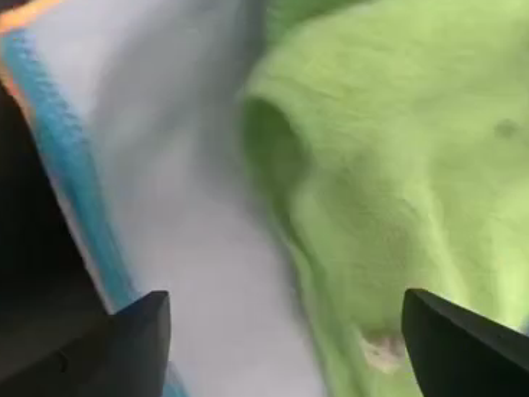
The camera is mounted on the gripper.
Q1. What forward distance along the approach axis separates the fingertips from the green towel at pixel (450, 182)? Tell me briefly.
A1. The green towel: 0.100 m.

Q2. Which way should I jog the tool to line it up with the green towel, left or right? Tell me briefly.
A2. Hmm, right.

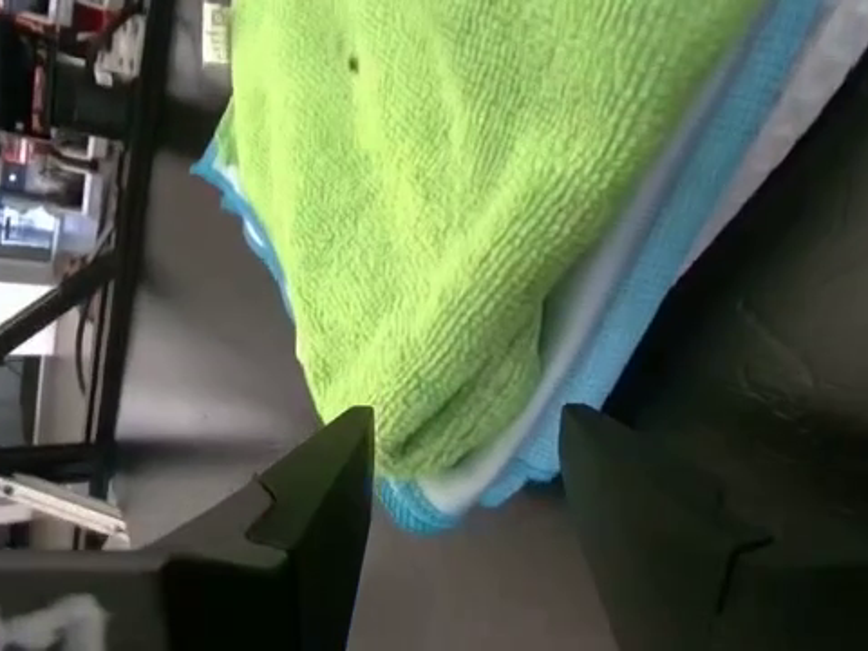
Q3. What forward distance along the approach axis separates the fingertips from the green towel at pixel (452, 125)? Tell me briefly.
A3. The green towel: 0.033 m.

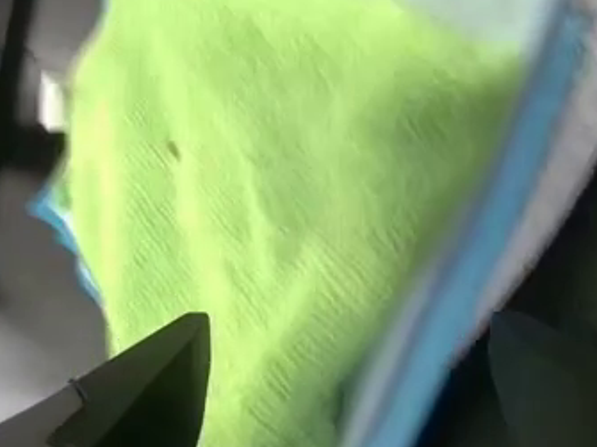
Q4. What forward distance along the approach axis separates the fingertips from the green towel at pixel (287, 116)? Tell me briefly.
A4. The green towel: 0.044 m.

